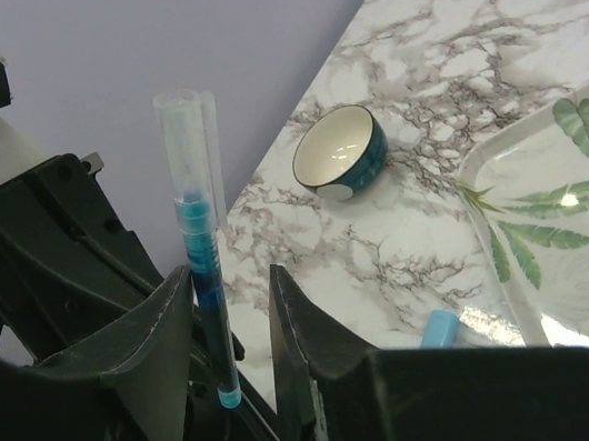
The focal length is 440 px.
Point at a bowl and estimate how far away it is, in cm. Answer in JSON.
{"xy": [341, 152], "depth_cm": 53.9}
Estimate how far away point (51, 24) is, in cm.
55.4
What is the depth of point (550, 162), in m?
0.38
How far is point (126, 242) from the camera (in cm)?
19.6
